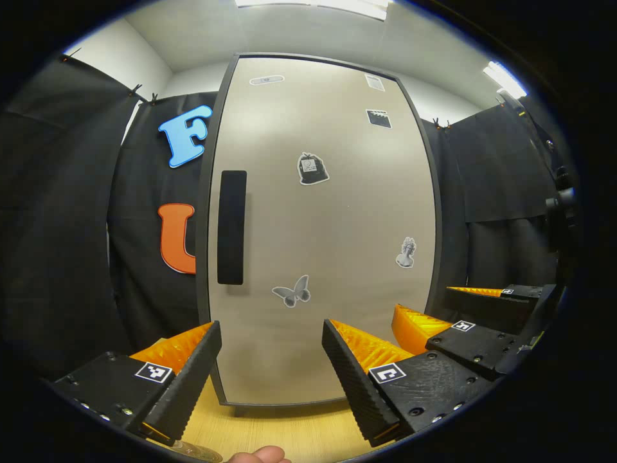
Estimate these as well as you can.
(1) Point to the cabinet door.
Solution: (319, 231)
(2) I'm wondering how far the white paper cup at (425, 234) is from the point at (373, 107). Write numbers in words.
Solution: White paper cup not found.
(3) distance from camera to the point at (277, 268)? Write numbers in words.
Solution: Ten inches.
